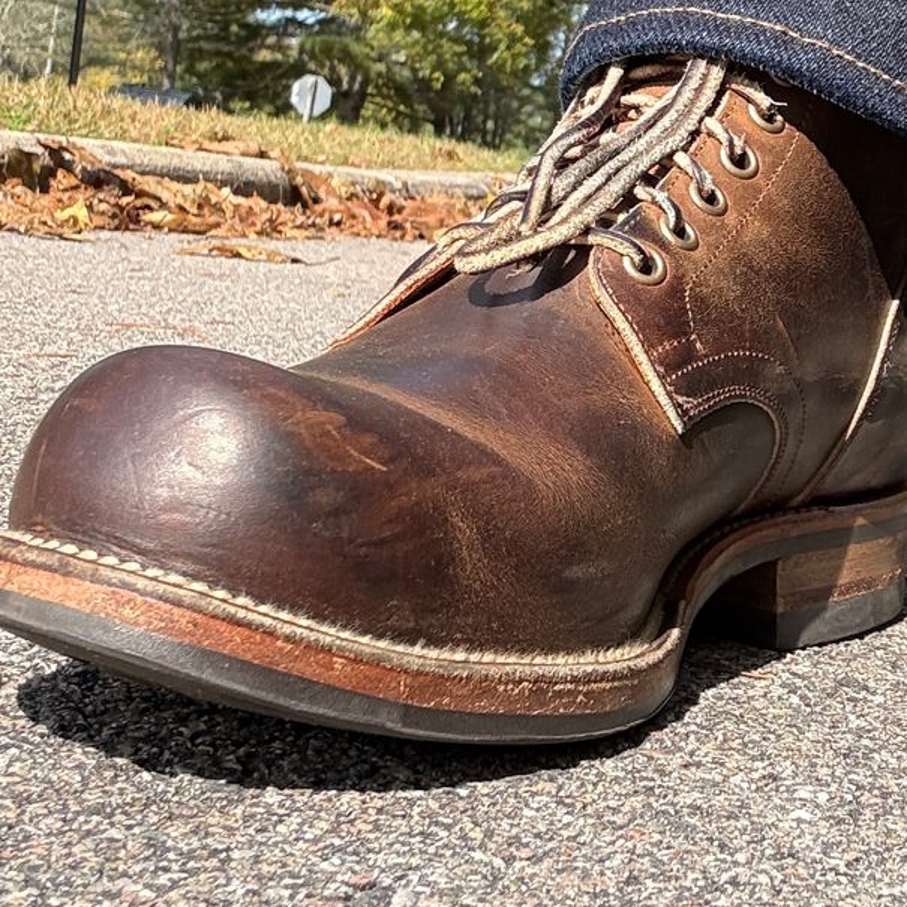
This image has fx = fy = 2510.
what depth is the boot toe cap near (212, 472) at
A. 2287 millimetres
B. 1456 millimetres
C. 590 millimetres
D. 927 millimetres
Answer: C.
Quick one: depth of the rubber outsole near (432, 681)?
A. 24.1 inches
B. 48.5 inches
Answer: A.
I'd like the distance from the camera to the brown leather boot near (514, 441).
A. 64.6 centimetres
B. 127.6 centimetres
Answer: A.
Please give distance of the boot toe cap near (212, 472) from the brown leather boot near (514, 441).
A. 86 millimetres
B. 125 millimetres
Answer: A.
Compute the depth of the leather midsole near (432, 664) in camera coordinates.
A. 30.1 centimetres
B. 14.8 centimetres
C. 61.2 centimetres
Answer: C.
